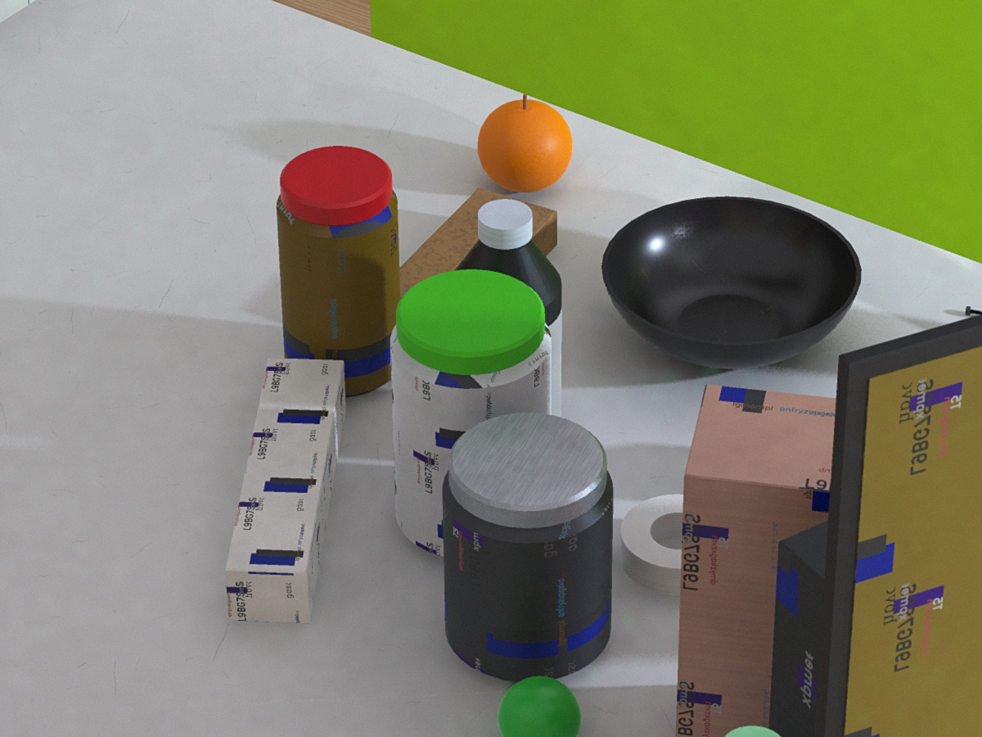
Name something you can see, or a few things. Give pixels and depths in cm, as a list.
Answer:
- box [286, 492]: 189.1 cm

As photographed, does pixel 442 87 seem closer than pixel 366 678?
No

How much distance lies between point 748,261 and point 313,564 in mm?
387

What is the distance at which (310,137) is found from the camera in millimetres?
2245

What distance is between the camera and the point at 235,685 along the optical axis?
181.9cm

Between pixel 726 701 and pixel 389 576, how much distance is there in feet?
0.809

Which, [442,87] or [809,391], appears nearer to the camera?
[809,391]

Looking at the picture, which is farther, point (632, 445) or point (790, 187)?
point (790, 187)

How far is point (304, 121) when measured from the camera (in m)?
2.260

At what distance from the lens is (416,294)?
1856 mm

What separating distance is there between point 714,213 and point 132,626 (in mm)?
473

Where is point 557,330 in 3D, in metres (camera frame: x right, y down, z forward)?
(0.037, -0.021, 1.932)

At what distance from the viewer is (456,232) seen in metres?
2.109

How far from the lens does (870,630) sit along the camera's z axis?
1368 millimetres

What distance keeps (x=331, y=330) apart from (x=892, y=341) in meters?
0.732

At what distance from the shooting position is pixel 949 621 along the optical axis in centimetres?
138.5

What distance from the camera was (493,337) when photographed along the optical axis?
1823 millimetres

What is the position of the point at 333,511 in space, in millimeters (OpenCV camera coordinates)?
(-88, 80, 1935)
